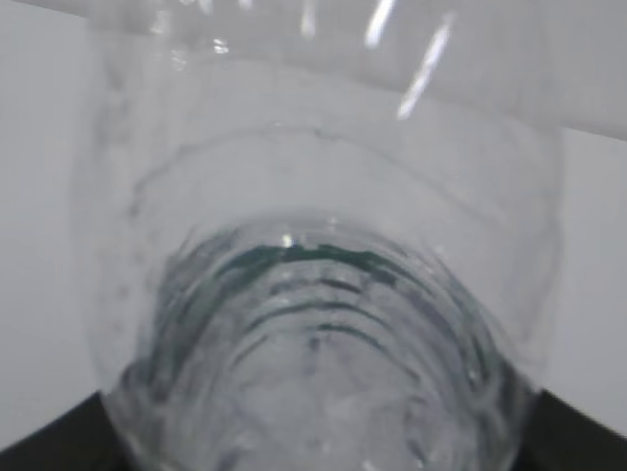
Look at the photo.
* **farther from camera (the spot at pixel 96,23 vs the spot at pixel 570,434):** spot at pixel 96,23
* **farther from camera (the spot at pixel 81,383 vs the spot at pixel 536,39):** spot at pixel 536,39
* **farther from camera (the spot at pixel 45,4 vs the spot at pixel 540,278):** spot at pixel 45,4
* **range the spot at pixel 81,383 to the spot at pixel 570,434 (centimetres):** 19
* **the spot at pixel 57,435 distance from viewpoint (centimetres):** 7
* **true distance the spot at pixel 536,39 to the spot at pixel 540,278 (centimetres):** 19
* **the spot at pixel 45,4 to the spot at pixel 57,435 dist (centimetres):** 50
